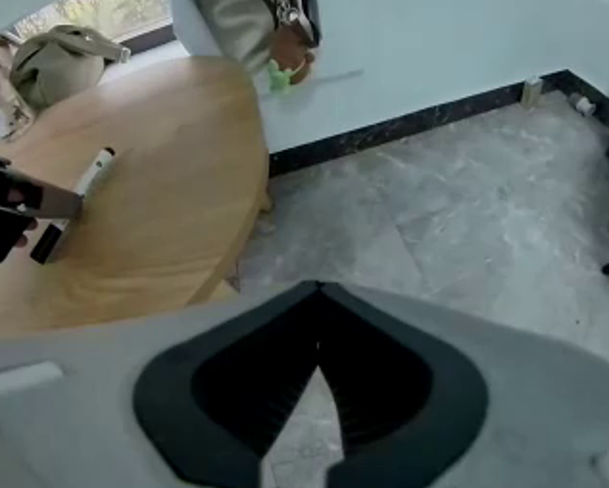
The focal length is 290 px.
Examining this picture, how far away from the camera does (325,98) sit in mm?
645

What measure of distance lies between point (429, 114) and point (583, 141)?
0.548 m

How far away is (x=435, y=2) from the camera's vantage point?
461mm

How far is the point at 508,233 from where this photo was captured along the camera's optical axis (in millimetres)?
621

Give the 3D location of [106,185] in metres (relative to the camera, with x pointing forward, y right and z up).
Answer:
(0.285, -0.217, 0.050)

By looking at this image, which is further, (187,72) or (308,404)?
(308,404)

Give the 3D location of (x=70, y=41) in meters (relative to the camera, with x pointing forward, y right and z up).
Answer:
(0.436, -0.537, 0.389)

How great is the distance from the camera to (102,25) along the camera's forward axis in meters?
0.678

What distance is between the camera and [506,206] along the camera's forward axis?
2.134 feet

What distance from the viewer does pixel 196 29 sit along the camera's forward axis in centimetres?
35.5

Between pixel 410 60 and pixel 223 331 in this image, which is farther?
pixel 410 60

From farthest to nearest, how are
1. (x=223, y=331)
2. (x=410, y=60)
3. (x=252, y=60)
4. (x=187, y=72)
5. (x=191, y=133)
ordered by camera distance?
(x=410, y=60), (x=252, y=60), (x=187, y=72), (x=191, y=133), (x=223, y=331)

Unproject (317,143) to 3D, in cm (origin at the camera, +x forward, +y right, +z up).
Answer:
(77.0, 3.6, 27.6)

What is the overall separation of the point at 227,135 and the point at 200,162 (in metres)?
0.042

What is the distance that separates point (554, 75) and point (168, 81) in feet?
4.056

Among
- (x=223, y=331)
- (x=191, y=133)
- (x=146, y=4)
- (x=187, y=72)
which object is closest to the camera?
(x=223, y=331)

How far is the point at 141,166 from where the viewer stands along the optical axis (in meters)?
0.290

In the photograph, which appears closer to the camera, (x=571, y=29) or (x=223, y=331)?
(x=223, y=331)

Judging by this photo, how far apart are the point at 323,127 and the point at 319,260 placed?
1.126 ft

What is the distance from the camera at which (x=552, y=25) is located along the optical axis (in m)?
0.543

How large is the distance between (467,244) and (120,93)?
77.5cm

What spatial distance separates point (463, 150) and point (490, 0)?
1.420 ft

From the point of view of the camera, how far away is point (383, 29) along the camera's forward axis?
0.504 meters
